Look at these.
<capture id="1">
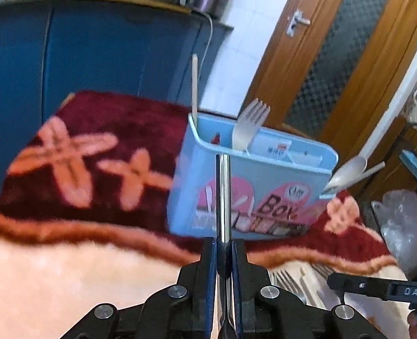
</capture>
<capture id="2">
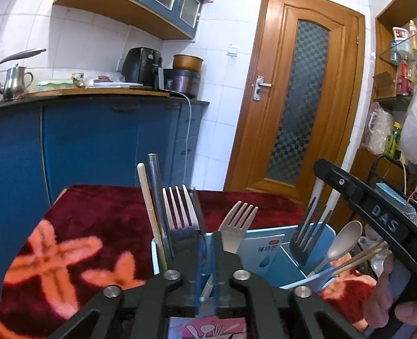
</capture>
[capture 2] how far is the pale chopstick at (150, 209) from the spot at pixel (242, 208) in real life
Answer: About 0.069 meters.
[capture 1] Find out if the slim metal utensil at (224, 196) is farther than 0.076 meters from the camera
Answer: Yes.
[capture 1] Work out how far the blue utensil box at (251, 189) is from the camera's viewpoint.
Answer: About 0.213 meters.
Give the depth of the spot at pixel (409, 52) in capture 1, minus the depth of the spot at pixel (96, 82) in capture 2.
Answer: 0.188 meters.
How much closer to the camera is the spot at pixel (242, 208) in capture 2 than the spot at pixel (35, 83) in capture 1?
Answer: 0.335 meters.
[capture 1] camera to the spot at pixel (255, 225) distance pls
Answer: About 0.247 meters.
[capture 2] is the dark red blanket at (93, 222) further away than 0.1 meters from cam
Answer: Yes.
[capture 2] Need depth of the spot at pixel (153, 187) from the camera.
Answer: About 0.126 meters.
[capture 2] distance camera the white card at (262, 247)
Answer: About 0.173 meters.
